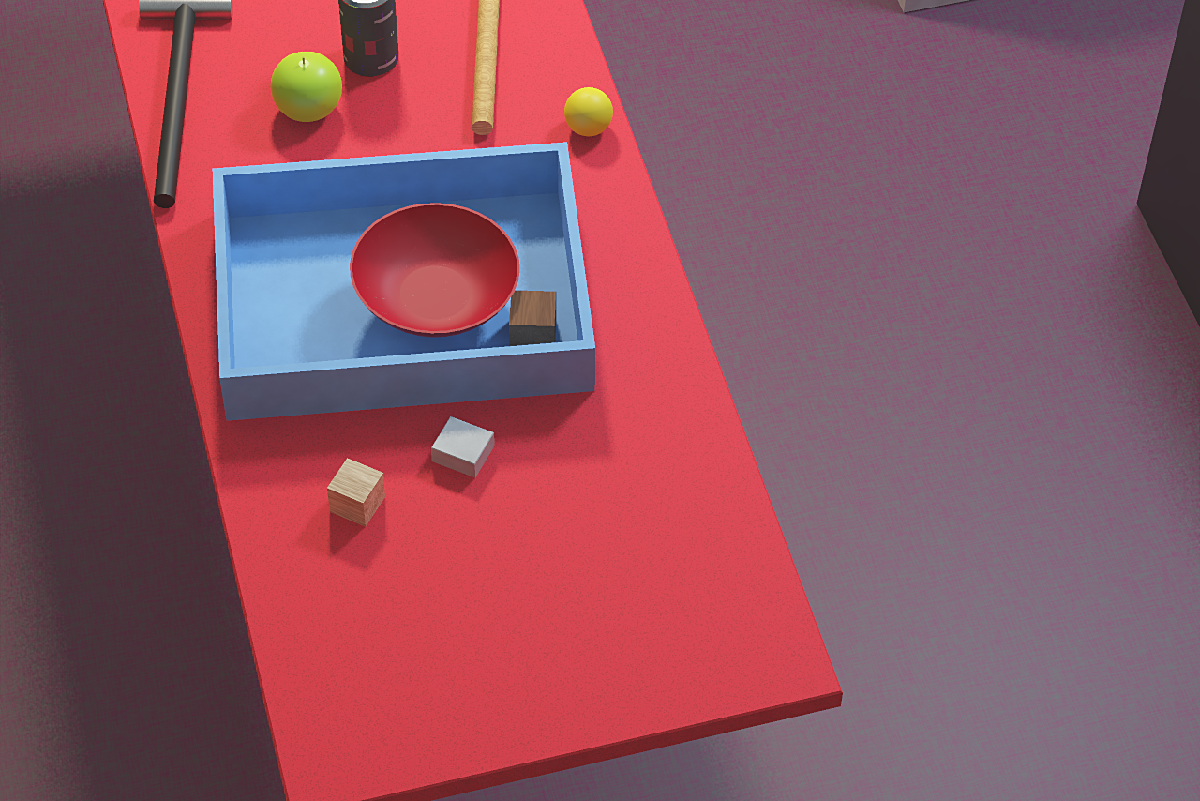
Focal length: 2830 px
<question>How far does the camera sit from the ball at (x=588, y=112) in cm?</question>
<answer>327 cm</answer>
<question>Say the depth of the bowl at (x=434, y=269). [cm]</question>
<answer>316 cm</answer>
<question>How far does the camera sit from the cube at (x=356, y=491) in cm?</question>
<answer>295 cm</answer>
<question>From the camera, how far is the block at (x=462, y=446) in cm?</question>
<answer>301 cm</answer>
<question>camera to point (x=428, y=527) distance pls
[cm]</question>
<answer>297 cm</answer>
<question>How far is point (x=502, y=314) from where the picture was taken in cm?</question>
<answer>315 cm</answer>
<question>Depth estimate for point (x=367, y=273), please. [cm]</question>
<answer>312 cm</answer>
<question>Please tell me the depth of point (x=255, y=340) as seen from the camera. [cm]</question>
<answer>312 cm</answer>
